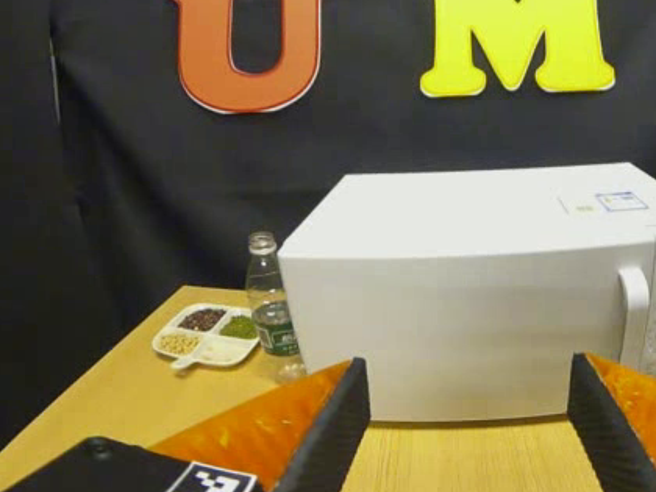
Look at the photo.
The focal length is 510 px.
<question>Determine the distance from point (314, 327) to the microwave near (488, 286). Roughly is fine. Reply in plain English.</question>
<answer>A straight line from point (314, 327) to the microwave near (488, 286) would be 6 inches long.</answer>
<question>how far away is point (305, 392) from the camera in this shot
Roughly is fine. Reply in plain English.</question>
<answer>The image puts point (305, 392) at a depth of 6 inches.</answer>
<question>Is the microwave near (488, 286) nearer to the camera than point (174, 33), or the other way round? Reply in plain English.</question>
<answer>Depth-wise, of point (174, 33) and the microwave near (488, 286), the nearer is the microwave near (488, 286).</answer>
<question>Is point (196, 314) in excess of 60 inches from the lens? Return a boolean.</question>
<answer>false</answer>
